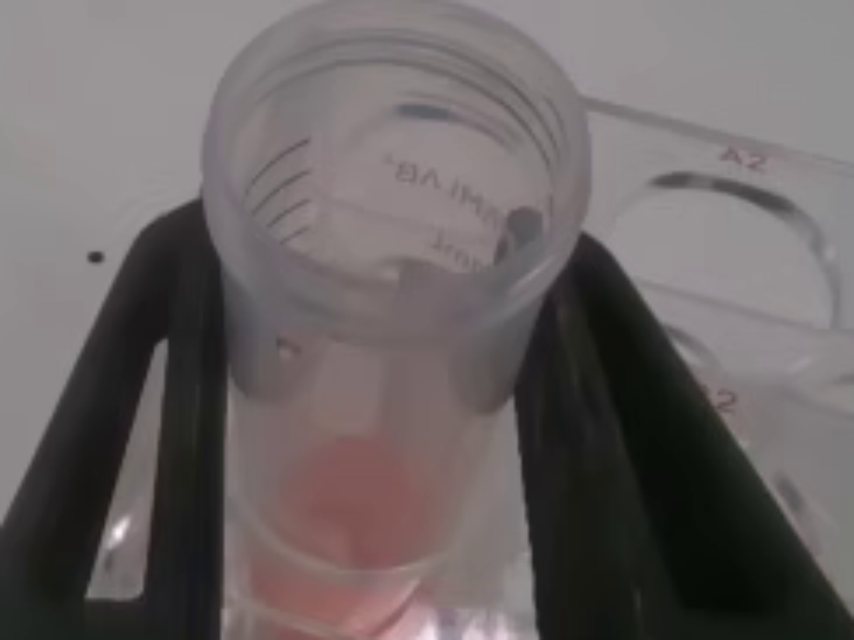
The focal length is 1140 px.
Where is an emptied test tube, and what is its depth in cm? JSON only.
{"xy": [400, 134], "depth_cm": 12.5}
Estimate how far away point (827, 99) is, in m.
0.236
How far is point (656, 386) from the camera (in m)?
0.098
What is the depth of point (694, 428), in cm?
9.3
